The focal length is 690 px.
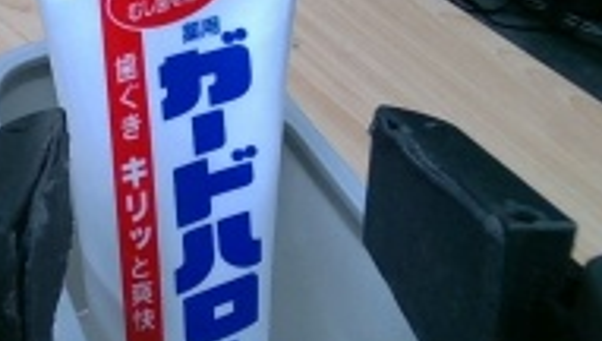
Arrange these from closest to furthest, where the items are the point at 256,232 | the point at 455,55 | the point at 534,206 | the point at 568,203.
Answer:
the point at 534,206 → the point at 256,232 → the point at 568,203 → the point at 455,55

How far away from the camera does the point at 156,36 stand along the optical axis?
110mm

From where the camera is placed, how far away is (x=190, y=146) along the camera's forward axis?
0.12 meters

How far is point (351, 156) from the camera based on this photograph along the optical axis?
33.5cm

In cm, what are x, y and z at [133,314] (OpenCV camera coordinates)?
(-3.2, 2.7, 12.9)

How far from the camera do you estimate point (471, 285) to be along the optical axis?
80 millimetres

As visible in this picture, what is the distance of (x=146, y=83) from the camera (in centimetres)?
11.3

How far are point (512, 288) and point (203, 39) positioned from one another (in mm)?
63

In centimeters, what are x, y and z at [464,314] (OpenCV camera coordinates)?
(1.7, 1.6, 8.2)

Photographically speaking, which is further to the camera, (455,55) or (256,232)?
(455,55)

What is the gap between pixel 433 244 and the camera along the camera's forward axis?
0.285ft

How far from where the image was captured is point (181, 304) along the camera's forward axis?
13.2 centimetres

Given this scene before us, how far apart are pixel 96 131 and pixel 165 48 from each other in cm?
1.8

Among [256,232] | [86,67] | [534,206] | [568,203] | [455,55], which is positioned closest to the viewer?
[534,206]

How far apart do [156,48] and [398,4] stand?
0.35 m

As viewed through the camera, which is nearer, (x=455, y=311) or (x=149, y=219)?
(x=455, y=311)

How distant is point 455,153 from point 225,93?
0.148ft

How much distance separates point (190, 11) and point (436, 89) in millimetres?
292

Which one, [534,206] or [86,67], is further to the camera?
[86,67]

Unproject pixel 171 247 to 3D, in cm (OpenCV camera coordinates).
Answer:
(-2.4, 1.4, 12.7)

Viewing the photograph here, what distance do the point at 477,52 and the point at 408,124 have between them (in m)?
0.34

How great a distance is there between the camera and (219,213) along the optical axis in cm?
12.9

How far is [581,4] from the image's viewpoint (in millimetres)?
1767
